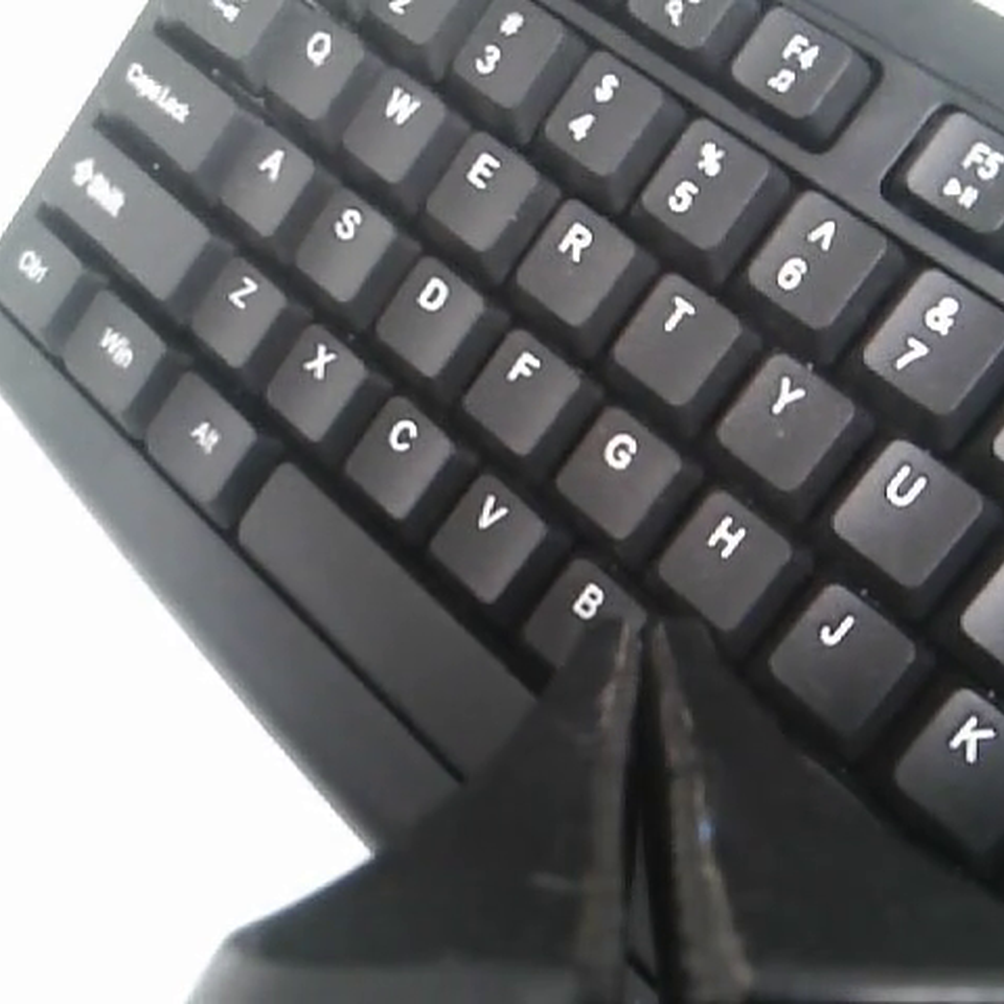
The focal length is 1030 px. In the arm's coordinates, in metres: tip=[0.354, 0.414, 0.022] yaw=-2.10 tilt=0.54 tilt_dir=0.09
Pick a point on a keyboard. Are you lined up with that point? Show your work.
Keyboard: pixel (448, 333)
Spot straight below the gripper: (678, 727)
Error right in the image ≈ -0.037 m
Error up in the image ≈ 0.054 m
Image right, in the arm's axes = (cos(yaw), sin(yaw)) = (cos(-2.10), sin(-2.10)) = (-0.505, -0.863)
Image up, in the arm's axes = (-sin(yaw), cos(yaw)) = (0.863, -0.505)
Move = error right · image right + error up · image up = -0.037 · (-0.505, -0.863) + 0.054 · (0.863, -0.505) = (0.065, 0.005) m
Goal = tip + move = (0.354, 0.414) + (0.065, 0.005) = (0.419, 0.419) m
Distance to move = √(0.065² + 0.005²) = 0.065 m
Lined up (within 0.02 m)? 0.065 ≥ 0.02, so no
